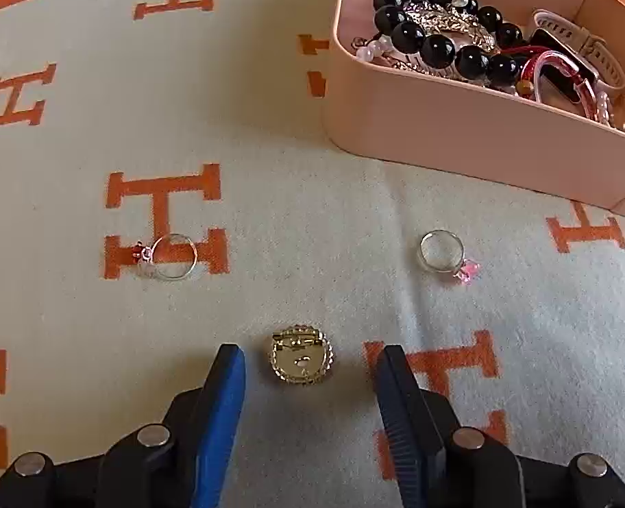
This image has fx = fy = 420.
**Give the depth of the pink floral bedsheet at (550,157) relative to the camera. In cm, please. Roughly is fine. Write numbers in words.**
not in view

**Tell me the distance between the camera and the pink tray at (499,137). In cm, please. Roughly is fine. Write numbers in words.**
fourteen centimetres

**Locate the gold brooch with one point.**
(302,356)

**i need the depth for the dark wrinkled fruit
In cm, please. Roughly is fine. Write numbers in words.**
dark wrinkled fruit not found

